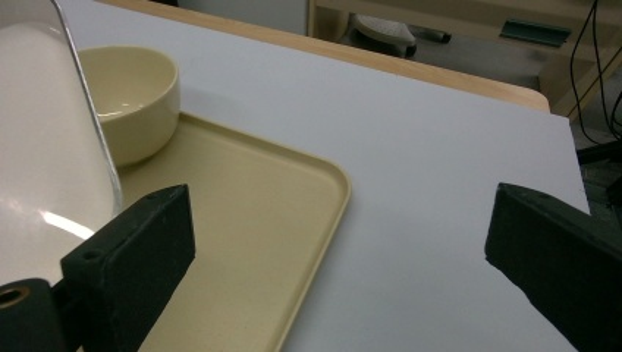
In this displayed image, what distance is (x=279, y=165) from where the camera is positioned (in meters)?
0.283

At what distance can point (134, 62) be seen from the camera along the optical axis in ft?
0.955

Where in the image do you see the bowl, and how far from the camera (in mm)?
(132, 96), 311 mm

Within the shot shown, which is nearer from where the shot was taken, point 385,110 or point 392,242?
point 392,242

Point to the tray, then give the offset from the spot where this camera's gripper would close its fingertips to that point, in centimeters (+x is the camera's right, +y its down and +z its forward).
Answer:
(250, 220), offset (-5.4, 2.7, 12.8)

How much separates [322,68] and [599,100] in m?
1.619

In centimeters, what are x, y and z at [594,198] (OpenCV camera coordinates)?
(105.8, 8.6, 117.7)

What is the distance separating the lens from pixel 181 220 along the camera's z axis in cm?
8.4

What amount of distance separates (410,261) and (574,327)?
16.0cm

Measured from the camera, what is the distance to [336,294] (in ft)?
0.678

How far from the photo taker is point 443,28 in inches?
50.74

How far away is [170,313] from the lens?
0.191m

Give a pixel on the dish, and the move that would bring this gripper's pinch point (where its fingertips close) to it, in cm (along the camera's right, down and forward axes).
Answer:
[37,147], offset (-13.2, -1.9, 3.0)

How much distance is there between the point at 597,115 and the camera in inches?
56.43

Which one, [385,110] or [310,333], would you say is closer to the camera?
[310,333]

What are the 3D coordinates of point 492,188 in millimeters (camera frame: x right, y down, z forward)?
(160, 11, 279)

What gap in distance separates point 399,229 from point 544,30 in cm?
131.4

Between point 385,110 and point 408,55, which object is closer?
point 385,110

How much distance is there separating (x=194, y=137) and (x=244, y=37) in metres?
0.238

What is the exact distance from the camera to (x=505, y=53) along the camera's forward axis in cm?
184.7
